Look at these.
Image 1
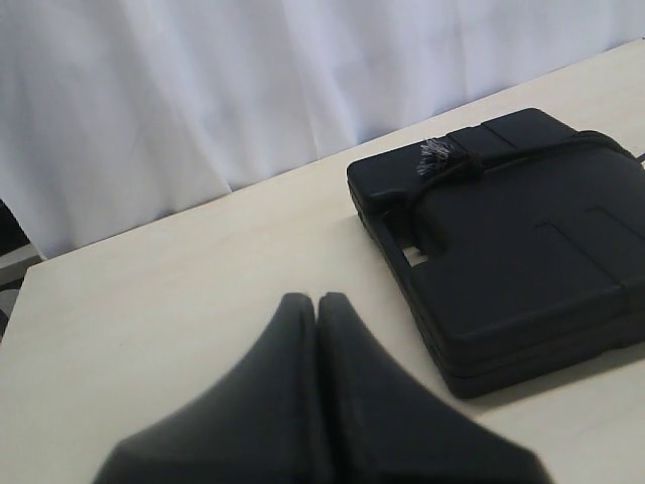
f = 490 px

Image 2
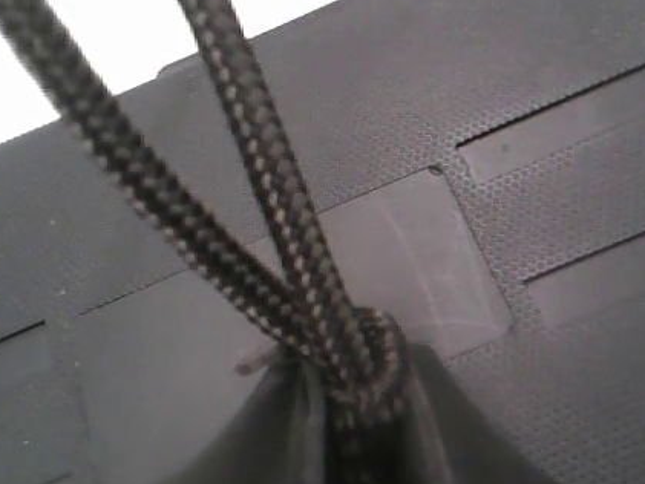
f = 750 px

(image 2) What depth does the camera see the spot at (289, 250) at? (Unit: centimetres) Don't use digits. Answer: ten centimetres
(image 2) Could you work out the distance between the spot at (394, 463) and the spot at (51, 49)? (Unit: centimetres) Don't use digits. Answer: seven centimetres
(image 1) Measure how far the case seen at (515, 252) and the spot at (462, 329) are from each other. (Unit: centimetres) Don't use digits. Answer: eight centimetres
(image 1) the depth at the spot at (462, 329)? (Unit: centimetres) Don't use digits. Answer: thirty centimetres
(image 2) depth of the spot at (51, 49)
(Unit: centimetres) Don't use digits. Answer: nine centimetres
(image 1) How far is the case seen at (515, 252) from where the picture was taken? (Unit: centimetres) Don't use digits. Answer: thirty-five centimetres
